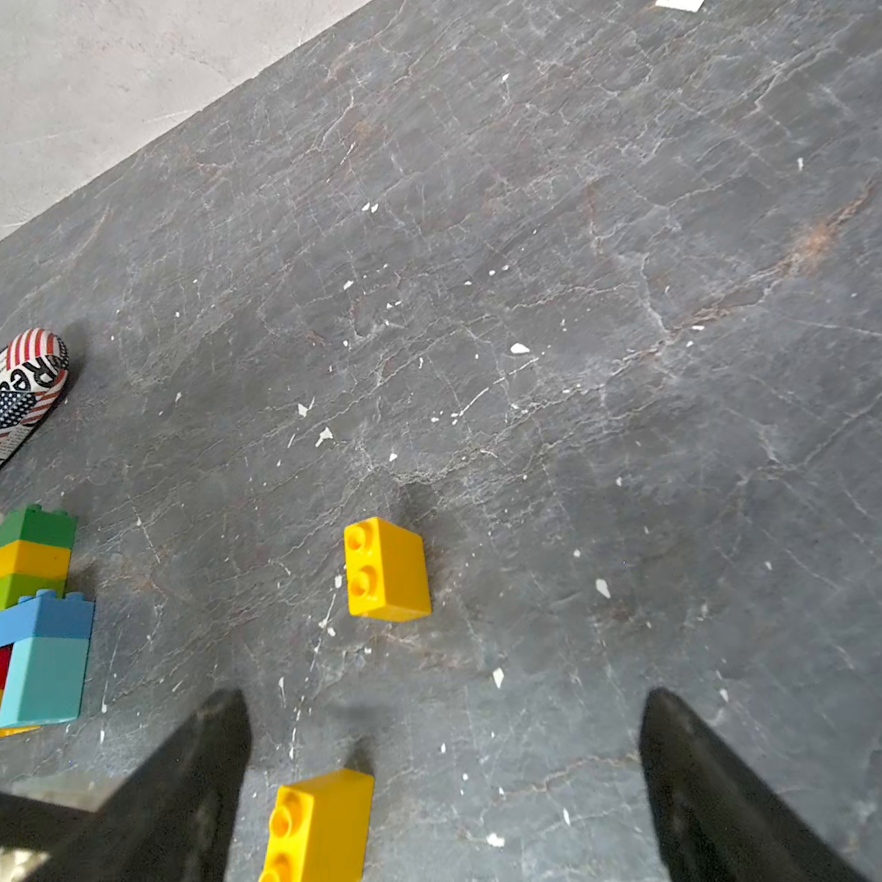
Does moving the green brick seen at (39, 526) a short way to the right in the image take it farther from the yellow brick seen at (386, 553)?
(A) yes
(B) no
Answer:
(B)
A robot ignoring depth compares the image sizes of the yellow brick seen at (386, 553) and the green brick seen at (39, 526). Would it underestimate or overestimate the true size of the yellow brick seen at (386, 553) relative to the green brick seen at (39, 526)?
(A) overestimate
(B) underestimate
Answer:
(A)
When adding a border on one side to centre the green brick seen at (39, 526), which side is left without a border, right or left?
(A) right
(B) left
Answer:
(A)
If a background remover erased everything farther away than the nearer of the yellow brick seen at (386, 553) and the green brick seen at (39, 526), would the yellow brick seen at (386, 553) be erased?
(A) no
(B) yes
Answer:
(A)
